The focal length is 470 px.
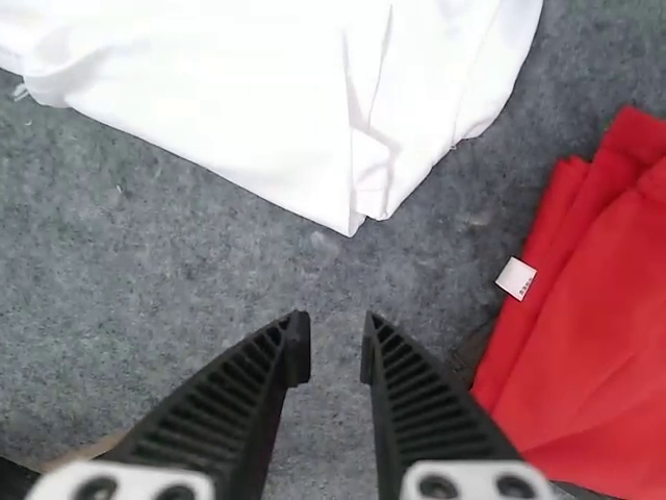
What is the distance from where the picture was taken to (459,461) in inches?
3.16

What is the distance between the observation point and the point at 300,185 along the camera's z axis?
207 mm

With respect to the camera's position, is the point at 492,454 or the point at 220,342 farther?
the point at 220,342

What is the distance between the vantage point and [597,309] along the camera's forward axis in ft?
0.61

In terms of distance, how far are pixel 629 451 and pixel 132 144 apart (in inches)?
10.61

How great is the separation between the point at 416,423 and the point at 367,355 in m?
0.03

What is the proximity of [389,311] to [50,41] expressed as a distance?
18.5 cm

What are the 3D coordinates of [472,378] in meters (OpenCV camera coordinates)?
(0.066, 0.065, 0.238)

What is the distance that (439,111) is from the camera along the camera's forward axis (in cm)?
20.2

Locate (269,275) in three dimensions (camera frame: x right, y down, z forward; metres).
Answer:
(-0.035, 0.012, 0.224)

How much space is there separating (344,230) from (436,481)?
0.14 m

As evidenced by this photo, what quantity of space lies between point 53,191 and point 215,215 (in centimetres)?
6.9

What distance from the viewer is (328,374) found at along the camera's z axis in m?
0.24

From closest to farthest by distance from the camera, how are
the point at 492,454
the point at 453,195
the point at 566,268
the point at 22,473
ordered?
the point at 492,454
the point at 566,268
the point at 453,195
the point at 22,473

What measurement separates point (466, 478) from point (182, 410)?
0.05 m

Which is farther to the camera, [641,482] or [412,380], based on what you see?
[641,482]

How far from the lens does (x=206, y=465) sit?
0.259ft

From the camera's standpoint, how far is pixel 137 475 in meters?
0.07

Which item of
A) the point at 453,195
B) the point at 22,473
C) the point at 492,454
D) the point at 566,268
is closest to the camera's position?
the point at 492,454

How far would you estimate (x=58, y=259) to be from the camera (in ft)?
0.70

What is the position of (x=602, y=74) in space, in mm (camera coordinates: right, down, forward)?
(114, -77, 207)

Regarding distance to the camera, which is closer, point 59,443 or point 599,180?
point 599,180

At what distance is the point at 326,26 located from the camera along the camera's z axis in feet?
0.63
